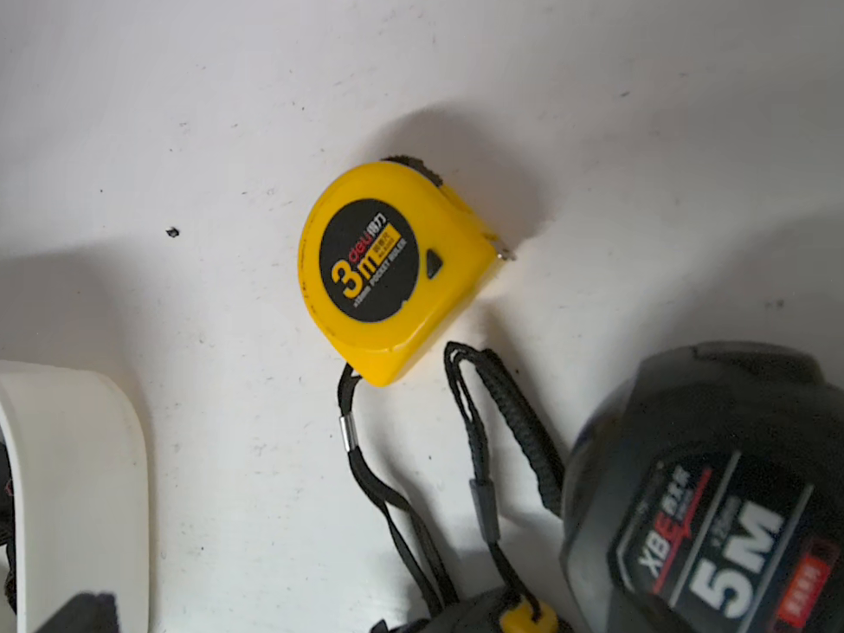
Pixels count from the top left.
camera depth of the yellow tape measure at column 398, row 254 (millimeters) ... 172
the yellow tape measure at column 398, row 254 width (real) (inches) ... 2.3
